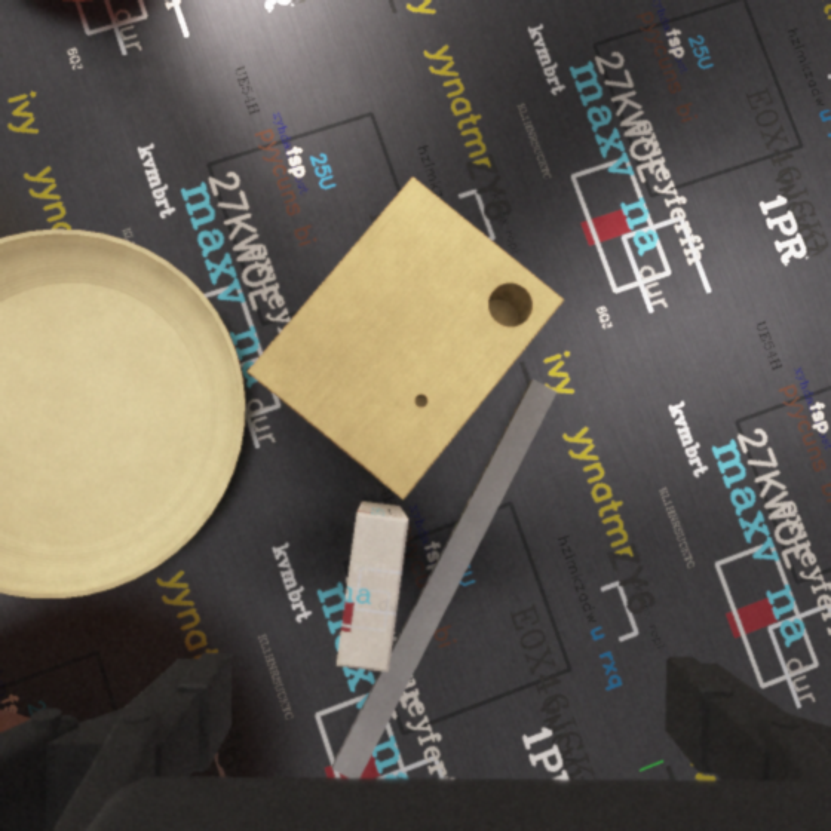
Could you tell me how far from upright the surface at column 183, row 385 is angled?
90°.

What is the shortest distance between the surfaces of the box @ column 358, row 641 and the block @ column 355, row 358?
4 millimeters.

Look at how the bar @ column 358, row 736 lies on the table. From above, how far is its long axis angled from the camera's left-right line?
62°.

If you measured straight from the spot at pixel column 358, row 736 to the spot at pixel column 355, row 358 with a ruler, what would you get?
142 millimeters.

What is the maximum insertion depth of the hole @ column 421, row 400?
8 millimeters.

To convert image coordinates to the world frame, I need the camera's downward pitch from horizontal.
85°.

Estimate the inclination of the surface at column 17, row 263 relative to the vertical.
63°.

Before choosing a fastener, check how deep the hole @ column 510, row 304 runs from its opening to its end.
24 millimeters.

